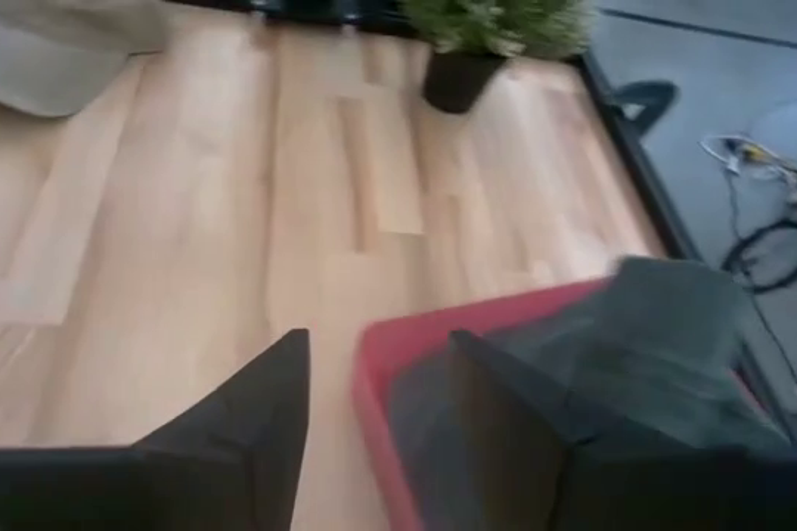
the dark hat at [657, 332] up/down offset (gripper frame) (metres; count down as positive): 0.04
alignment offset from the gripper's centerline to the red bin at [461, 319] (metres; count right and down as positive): 0.07, 0.10
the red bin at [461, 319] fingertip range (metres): 0.24
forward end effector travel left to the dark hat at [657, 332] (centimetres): 9
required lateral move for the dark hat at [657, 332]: right
